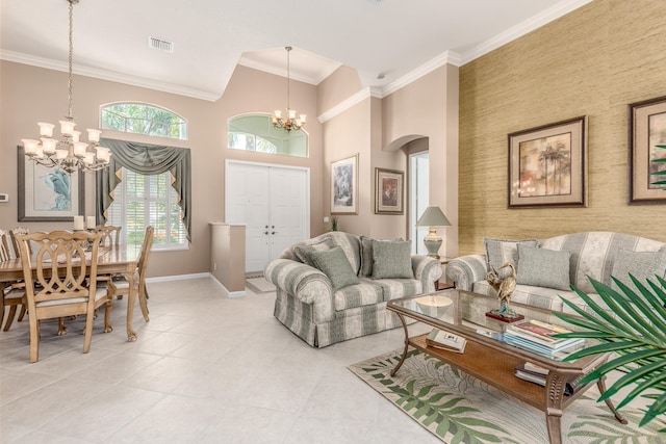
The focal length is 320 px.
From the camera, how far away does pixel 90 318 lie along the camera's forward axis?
9.02 feet

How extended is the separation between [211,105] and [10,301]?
14.2ft

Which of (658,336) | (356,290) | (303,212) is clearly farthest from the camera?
(303,212)

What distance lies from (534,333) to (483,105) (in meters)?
3.56

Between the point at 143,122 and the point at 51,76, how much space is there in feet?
4.27

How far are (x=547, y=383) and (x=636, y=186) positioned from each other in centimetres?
261

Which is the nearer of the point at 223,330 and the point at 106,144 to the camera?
the point at 223,330

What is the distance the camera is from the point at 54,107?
4914mm

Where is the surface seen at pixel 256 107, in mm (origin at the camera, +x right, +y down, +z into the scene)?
(-1539, -2303, 6488)

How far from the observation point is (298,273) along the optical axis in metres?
2.91

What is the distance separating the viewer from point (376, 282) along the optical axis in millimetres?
3318

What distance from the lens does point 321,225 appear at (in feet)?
23.4

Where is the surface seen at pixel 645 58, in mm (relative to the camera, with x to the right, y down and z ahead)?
(2937, -1534, 3029)

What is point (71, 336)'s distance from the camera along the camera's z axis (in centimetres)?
310

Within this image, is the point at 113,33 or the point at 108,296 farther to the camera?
the point at 113,33

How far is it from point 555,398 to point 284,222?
5.72 m

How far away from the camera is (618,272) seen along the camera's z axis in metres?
2.72

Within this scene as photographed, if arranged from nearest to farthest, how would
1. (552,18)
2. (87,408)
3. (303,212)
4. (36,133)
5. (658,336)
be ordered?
(658,336) → (87,408) → (552,18) → (36,133) → (303,212)

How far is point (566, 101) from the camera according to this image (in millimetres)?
3580

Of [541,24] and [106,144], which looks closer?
[541,24]

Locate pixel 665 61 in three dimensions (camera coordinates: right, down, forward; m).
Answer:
(3.01, -1.45, 2.92)

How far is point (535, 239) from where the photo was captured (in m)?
3.77

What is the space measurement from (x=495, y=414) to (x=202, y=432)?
5.65 ft
